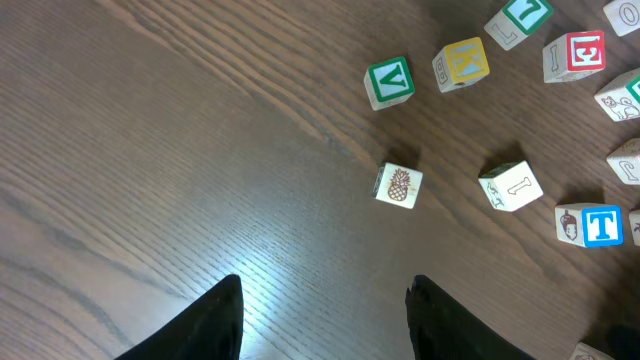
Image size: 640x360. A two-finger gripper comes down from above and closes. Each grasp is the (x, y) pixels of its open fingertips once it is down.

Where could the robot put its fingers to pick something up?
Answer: [[472, 203], [531, 165]]

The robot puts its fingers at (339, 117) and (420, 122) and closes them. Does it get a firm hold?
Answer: No

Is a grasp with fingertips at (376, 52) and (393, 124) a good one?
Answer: Yes

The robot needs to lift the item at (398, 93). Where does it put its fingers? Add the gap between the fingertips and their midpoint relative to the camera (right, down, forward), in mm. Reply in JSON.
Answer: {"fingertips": [[355, 98], [415, 79]], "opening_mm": 54, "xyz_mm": [53, -78, 274]}

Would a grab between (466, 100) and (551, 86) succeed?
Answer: No

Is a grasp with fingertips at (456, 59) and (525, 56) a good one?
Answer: No

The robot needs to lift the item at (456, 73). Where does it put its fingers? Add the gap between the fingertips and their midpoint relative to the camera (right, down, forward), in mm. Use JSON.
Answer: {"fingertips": [[412, 78], [497, 62]], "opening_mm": 73, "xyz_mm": [112, -93, 273]}

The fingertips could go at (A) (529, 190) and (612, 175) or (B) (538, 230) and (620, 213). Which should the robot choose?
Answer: B

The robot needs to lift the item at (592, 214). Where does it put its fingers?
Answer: [[568, 252], [569, 192]]

